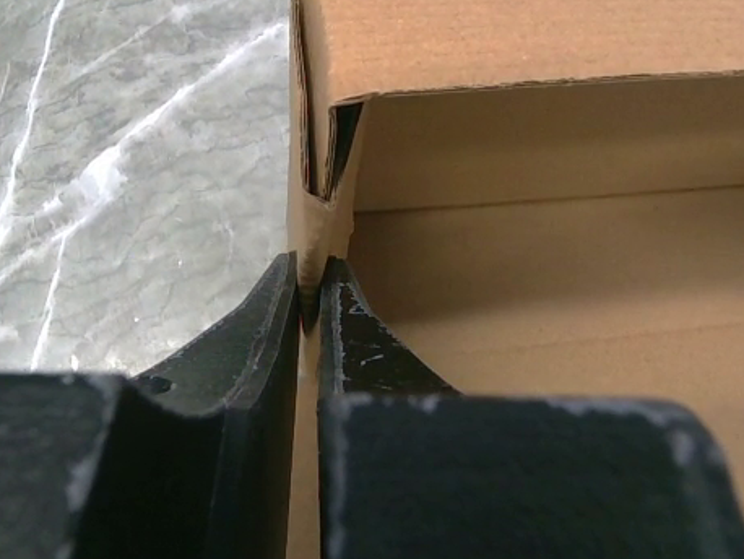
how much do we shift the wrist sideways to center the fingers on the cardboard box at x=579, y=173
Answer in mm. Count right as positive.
+82
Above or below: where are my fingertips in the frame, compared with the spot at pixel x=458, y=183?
below
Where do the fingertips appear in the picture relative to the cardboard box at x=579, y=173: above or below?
below
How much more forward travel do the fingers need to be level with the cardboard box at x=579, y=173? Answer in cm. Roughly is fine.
6
